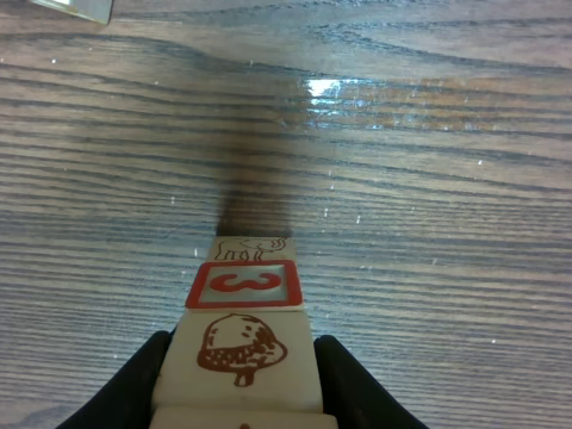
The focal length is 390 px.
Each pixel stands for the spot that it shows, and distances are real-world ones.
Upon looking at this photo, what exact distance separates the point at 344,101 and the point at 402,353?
0.354 ft

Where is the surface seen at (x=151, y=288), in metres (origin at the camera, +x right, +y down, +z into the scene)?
(-0.056, 0.031, 0.157)

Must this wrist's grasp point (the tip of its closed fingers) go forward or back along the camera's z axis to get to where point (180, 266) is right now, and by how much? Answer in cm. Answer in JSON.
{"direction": "forward", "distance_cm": 6.0}

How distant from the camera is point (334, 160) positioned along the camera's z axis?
0.147 m

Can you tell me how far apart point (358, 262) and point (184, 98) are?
9.2cm

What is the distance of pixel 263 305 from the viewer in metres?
0.094

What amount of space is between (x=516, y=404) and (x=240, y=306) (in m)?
0.155

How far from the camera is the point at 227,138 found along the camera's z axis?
14.3cm

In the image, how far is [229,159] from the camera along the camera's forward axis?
0.474 feet

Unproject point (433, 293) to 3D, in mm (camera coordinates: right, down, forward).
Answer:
(60, 32, 163)

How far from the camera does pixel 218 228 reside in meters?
0.151

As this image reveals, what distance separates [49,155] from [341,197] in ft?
0.371

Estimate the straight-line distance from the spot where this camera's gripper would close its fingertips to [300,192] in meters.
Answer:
0.071

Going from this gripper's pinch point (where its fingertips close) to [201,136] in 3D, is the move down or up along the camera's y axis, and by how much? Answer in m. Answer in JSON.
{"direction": "up", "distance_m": 0.064}

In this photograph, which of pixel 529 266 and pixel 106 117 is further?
pixel 529 266

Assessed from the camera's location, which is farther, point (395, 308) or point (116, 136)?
point (395, 308)

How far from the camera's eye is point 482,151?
148mm

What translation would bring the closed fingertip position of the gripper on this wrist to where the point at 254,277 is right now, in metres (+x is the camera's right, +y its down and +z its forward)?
(-0.001, -0.017, 0.015)

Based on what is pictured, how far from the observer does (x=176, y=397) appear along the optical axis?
0.217ft

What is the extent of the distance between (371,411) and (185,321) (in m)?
0.045

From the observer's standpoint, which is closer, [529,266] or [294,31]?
[294,31]

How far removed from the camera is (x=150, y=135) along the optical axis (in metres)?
0.141

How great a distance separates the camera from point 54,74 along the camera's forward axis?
0.437 ft

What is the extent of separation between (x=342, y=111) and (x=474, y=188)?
0.193 feet

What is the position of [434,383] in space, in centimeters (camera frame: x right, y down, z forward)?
(6.5, 7.4, 17.4)
